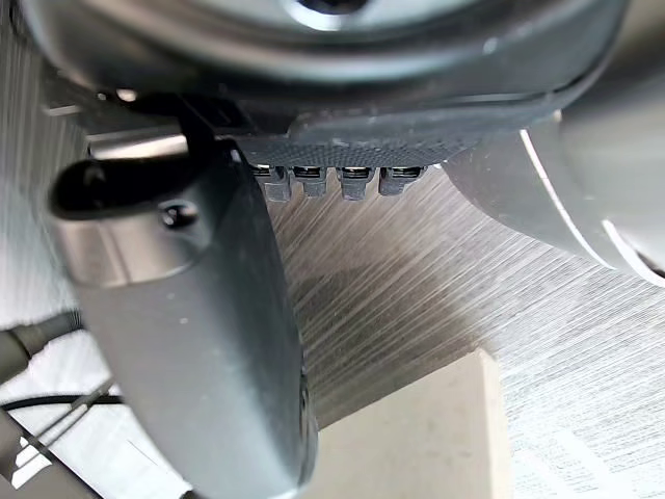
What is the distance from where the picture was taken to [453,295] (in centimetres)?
69.7

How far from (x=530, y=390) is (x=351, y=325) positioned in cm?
43.8

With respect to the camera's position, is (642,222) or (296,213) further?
(296,213)

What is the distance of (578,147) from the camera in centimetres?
12.9

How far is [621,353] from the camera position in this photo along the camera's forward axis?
62.6 centimetres

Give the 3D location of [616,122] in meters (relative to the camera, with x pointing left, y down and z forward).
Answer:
(-0.102, -0.048, 0.114)

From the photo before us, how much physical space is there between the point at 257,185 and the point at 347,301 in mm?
744

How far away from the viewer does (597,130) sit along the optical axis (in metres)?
0.12

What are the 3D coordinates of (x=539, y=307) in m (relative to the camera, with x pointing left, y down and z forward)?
(-0.409, 0.108, 0.644)

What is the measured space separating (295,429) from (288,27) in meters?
0.08

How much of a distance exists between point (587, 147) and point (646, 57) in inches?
1.31

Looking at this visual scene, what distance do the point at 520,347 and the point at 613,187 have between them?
67.4cm

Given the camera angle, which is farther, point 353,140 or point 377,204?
point 377,204

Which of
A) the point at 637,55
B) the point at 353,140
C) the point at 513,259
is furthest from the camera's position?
the point at 513,259

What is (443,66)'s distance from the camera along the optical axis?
48mm

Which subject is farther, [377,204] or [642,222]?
[377,204]

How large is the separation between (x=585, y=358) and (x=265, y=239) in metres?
0.82

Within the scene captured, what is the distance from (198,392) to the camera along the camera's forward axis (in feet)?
0.18

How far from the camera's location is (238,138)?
0.207 feet

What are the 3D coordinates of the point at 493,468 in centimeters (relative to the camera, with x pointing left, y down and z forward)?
(-23.3, 32.4, 47.7)

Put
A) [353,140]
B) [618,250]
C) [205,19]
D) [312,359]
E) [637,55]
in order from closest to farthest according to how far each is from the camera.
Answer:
1. [205,19]
2. [353,140]
3. [637,55]
4. [618,250]
5. [312,359]

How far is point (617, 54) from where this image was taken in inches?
4.09

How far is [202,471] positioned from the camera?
6.4cm
